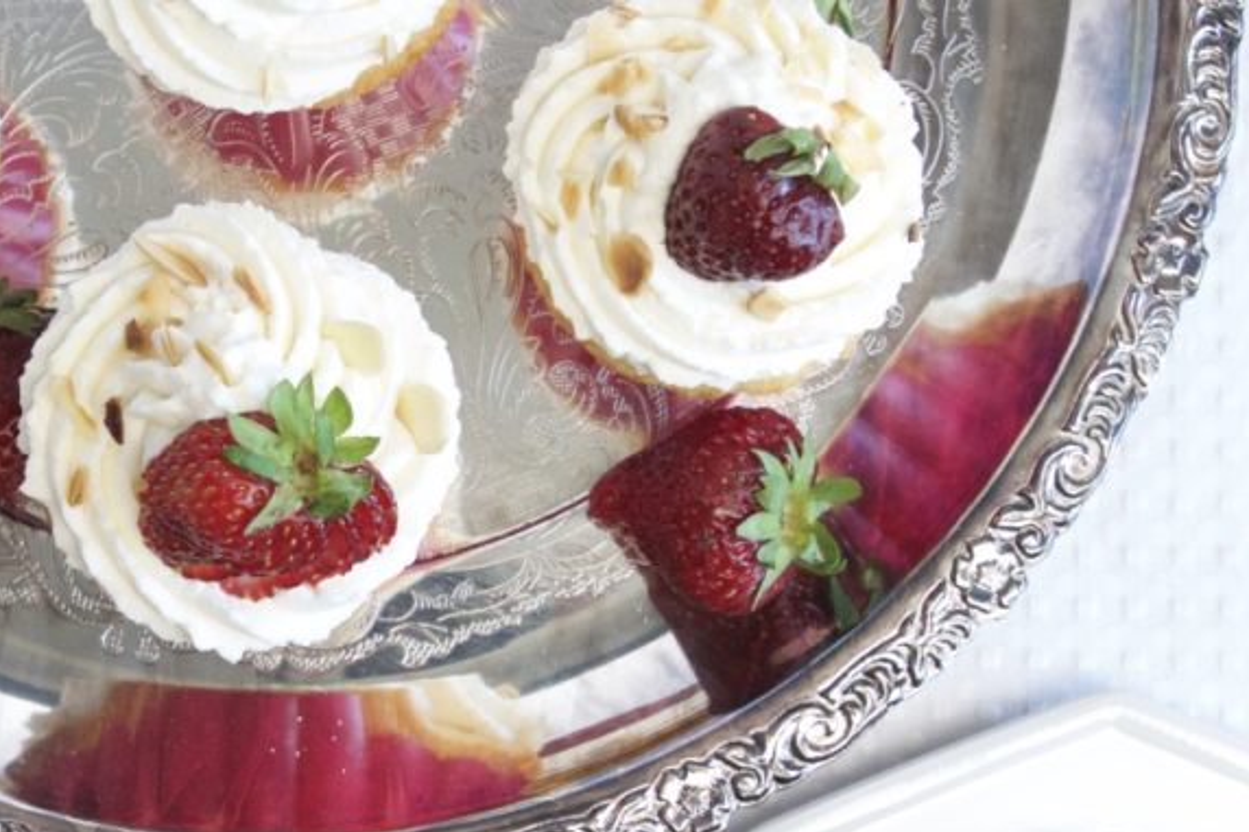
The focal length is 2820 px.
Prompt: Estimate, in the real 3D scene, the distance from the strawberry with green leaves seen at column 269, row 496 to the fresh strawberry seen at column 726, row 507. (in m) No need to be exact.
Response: distance from the strawberry with green leaves seen at column 269, row 496 to the fresh strawberry seen at column 726, row 507 is roughly 0.08 metres

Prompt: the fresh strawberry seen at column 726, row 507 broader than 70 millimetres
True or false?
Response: False.

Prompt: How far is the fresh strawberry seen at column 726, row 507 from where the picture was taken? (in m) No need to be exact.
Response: The camera is separated from the fresh strawberry seen at column 726, row 507 by 0.46 metres.

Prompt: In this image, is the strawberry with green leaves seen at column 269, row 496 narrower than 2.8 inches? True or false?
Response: True.

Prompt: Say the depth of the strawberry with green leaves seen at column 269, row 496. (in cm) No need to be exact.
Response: The strawberry with green leaves seen at column 269, row 496 lies at roughly 43 centimetres from the camera.

